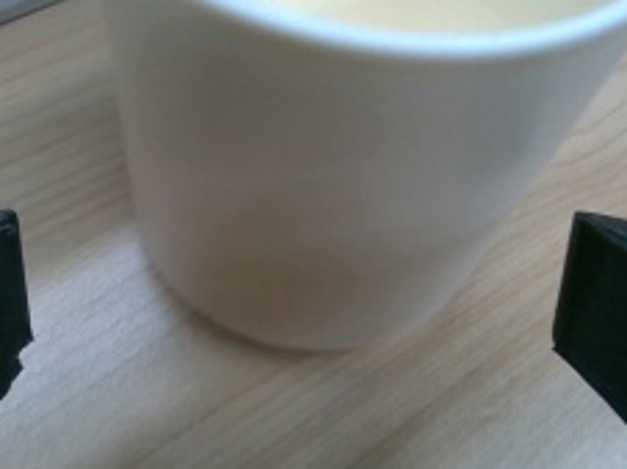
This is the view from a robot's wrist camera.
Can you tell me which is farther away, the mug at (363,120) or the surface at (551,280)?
The surface at (551,280).
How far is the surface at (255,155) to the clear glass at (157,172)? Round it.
I don't see a clear glass.
